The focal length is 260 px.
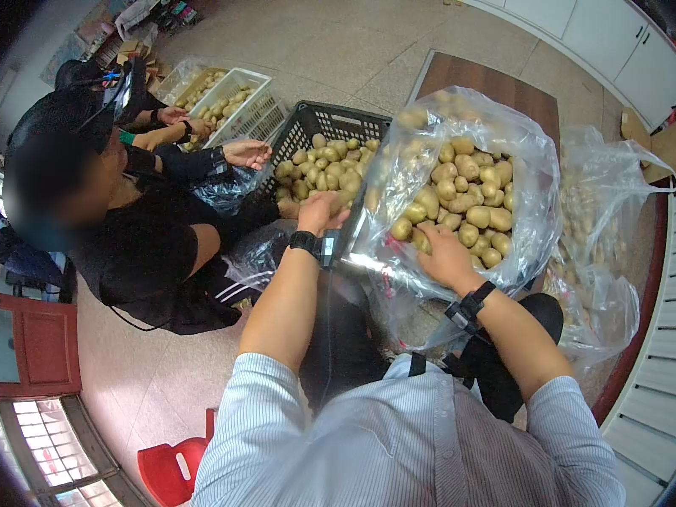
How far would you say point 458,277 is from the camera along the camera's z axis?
415 mm

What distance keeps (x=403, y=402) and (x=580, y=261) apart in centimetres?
77.2

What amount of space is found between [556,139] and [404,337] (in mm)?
902

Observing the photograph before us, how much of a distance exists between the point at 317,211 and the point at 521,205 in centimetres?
45.5

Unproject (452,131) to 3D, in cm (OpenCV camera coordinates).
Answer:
(24.8, -27.0, 48.5)

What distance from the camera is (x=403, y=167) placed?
55.8 centimetres

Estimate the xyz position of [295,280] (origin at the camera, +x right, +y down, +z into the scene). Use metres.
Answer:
(-0.064, 0.040, 0.380)

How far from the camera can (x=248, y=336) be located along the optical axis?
1.080 ft

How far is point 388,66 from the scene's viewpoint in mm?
1114

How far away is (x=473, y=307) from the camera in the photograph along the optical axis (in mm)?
390

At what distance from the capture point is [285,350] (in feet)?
1.083

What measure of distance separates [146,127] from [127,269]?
0.718 meters

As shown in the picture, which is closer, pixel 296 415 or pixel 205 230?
pixel 296 415

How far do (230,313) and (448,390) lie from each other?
0.557 meters

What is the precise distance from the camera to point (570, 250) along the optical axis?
0.587 meters

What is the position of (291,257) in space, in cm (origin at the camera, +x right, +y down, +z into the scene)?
(-7.6, 0.6, 41.8)

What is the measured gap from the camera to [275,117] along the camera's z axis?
3.495 ft

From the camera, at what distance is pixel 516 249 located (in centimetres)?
45.8

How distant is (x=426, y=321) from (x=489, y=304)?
0.492m
